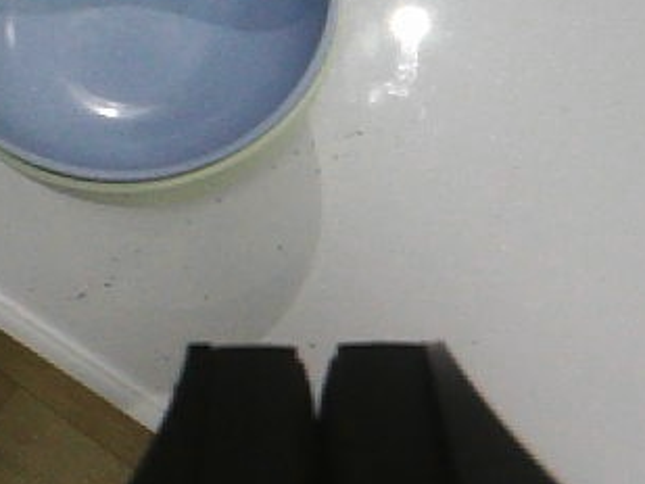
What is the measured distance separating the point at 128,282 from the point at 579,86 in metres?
0.180

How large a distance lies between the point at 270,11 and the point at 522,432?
165 mm

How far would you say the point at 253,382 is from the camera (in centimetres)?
10.7

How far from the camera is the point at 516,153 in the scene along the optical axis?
37.3 centimetres

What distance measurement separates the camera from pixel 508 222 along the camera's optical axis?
364 millimetres

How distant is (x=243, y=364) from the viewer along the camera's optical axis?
0.111 m

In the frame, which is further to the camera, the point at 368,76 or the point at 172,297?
the point at 368,76

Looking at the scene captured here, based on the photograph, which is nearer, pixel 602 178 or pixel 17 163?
pixel 17 163

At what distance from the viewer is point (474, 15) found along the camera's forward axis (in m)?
0.395

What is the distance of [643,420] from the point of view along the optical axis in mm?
341

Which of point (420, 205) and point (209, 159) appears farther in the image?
point (420, 205)

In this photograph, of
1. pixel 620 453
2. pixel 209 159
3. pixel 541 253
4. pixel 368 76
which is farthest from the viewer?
pixel 368 76

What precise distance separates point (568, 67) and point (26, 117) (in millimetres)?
199

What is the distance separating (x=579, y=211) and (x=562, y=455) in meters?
0.084

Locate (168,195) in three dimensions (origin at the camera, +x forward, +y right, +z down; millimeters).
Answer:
(366, -55, -17)

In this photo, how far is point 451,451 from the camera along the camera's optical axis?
95mm

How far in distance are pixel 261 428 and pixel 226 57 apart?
0.278 meters

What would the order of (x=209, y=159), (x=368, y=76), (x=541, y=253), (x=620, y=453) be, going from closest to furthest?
(x=209, y=159) → (x=620, y=453) → (x=541, y=253) → (x=368, y=76)

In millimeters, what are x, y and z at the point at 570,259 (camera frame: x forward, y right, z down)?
(359, 86, 6)

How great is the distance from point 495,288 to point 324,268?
59 millimetres

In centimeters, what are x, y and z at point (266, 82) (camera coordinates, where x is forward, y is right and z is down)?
(34.8, -1.9, -5.5)

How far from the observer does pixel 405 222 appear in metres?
0.364

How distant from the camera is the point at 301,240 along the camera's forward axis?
36.1 cm
